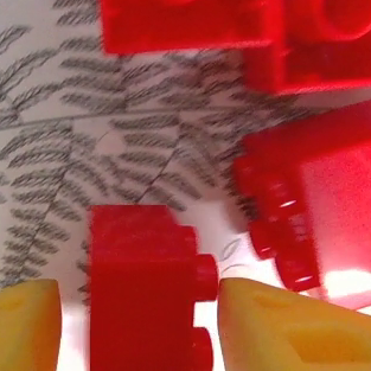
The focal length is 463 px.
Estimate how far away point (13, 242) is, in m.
0.111
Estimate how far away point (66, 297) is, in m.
0.114
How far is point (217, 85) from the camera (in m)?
0.110
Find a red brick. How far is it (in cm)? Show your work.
Pixel: (134, 307)
Edge pixels: (90, 309), (194, 309)
Size in pixels = 194 - 90 = 104 px
Actual size ~ 1.9 cm
Depth = focal length * actual size / size in pixels = 463 * 1.9 / 104 = 8.5 cm
